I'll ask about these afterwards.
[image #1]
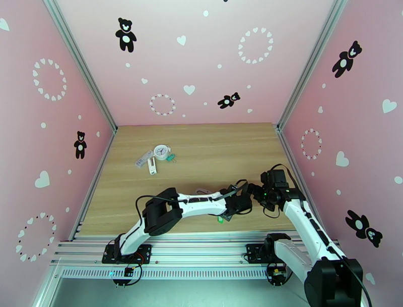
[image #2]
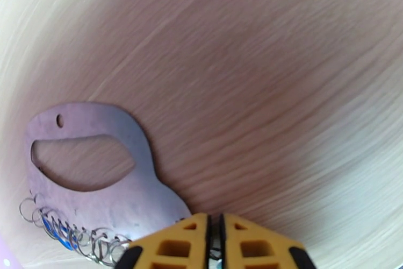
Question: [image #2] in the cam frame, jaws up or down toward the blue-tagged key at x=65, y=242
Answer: down

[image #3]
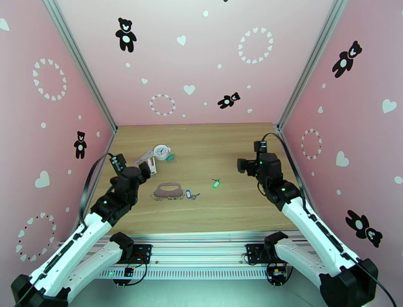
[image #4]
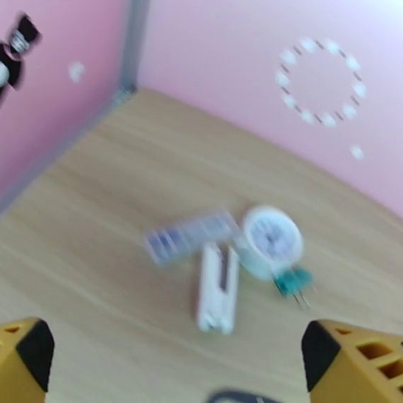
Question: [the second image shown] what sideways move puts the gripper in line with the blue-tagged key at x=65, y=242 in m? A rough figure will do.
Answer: left by 0.12

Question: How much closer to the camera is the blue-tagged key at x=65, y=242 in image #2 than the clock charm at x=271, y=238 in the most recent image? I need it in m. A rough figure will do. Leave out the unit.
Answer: 0.26

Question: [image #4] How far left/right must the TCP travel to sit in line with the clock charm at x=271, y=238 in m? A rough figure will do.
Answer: right by 0.12

